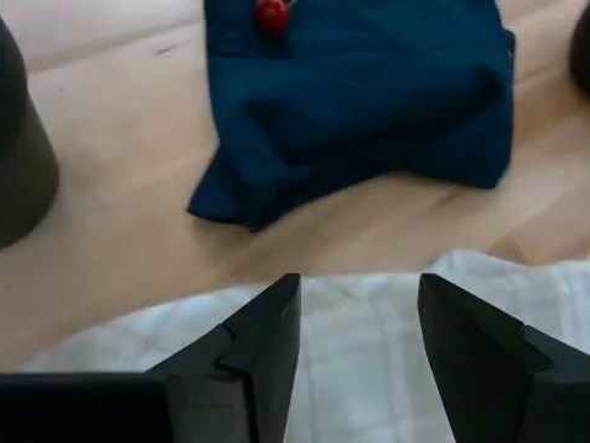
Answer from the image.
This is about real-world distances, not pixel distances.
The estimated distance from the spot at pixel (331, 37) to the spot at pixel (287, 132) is 0.099 meters.
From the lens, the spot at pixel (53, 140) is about 0.229 meters away.
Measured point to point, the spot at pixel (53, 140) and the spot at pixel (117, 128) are 0.033 meters apart.
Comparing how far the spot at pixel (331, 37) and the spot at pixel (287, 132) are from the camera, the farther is the spot at pixel (331, 37).
